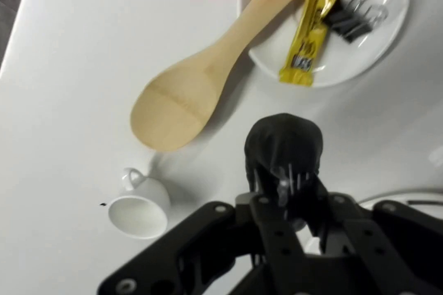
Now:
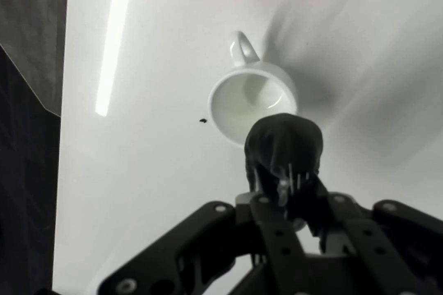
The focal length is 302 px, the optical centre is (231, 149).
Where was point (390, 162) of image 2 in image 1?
hidden
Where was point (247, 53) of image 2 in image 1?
[136, 177]
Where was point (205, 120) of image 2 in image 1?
[104, 204]
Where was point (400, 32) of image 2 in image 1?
[232, 172]
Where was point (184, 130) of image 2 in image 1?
[87, 208]
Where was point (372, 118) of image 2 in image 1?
hidden
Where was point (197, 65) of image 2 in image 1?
[100, 170]
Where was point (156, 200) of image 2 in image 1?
[57, 256]
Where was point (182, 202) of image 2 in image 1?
[81, 258]
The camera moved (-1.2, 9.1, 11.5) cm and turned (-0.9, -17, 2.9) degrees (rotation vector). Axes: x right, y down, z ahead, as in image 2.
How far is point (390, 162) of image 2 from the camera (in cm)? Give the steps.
Match in image 1: hidden, so can't triangulate
Depth: about 24.8 cm
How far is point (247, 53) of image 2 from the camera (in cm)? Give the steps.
Match in image 1: (136, 177)
Lens distortion: small
Without the rotation = (136, 177) rotated by (0.9, 17, -2.9) degrees = (230, 173)
Shift in y = 173 - 53 = 120 px
Pixels from centre = 173 - 149 = 24 px
Depth = (focal length * move down - pixels from centre * move ahead) / shift = (302 * 9.1 - 24 * 11.5) / 120 = (2748.2 - 276) / 120 = 2472.2 / 120 = 20.6 cm
